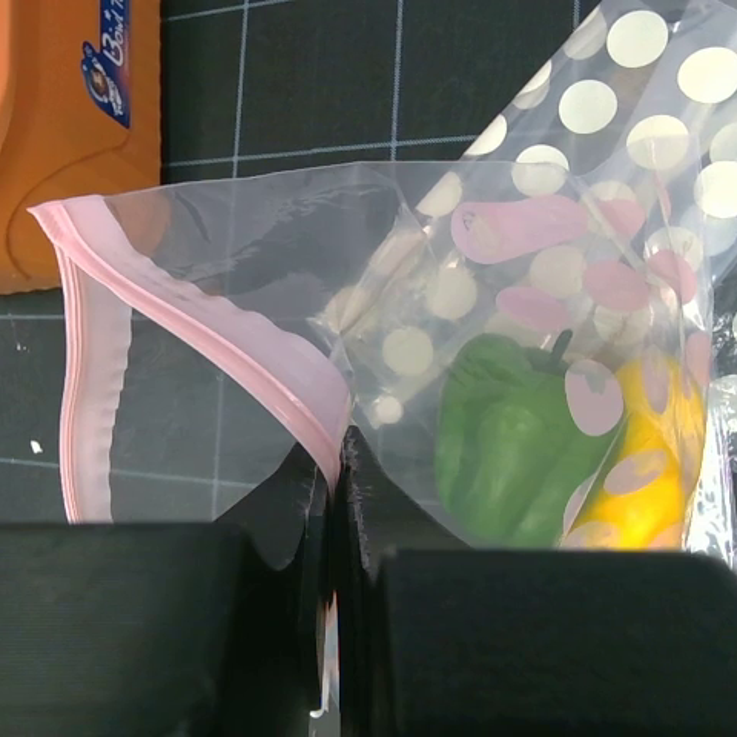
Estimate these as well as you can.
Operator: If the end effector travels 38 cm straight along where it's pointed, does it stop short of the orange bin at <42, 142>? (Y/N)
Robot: N.
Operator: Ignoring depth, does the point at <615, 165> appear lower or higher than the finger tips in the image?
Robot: Higher.
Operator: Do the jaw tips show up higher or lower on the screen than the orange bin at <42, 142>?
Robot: Lower.
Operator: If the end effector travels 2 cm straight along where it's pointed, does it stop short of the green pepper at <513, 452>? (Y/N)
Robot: Y.
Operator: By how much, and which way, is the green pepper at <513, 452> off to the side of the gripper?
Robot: Right 7.6 cm.
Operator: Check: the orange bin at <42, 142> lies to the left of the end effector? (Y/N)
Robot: Y.
